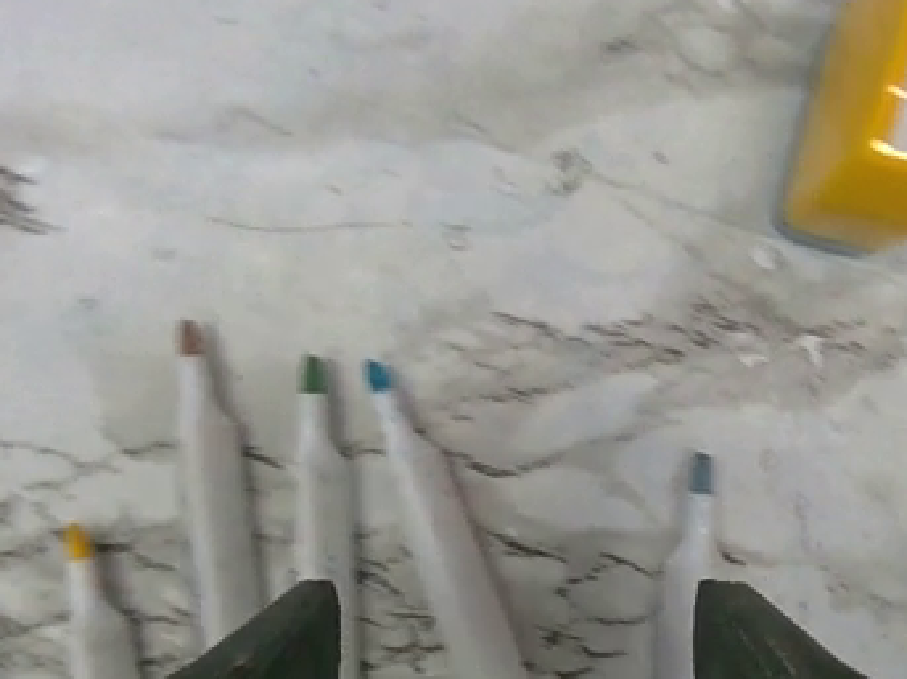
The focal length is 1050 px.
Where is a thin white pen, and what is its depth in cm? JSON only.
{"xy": [487, 667], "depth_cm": 19.9}
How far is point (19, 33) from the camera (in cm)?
19.7
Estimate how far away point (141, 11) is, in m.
0.20
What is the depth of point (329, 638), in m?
0.14
